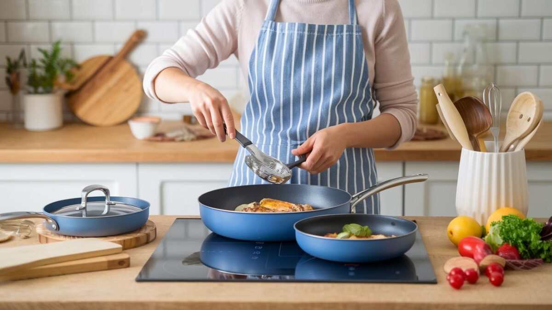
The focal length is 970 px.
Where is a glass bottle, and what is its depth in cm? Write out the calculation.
Position in the image: (474, 61)
Endpoints: (471, 95), (476, 24)
Apparent size = sqrt((476 - 471)^2 + (95 - 24)^2) = 71 px
Physical size ≈ 24.3 cm
Depth = focal length * physical size / apparent size = 970 * 24.3 / 71 = 332.0 cm
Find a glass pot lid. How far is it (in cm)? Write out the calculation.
Position in the image: (96, 206)
Endpoints: (52, 213), (140, 208)
Apparent size = sqrt((140 - 52)^2 + (213 - 208)^2) = 88 px
Physical size ≈ 17.3 cm
Depth = focal length * physical size / apparent size = 970 * 17.3 / 88 = 190.7 cm
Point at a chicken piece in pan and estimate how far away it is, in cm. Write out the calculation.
Position in the image: (273, 207)
Endpoints: (235, 207), (312, 207)
Apparent size = 312 - 235 = 77 px
Physical size ≈ 15.0 cm
Depth = focal length * physical size / apparent size = 970 * 15.0 / 77 = 189.0 cm
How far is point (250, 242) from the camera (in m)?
1.865
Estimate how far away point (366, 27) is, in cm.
224.0
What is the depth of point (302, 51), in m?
2.247
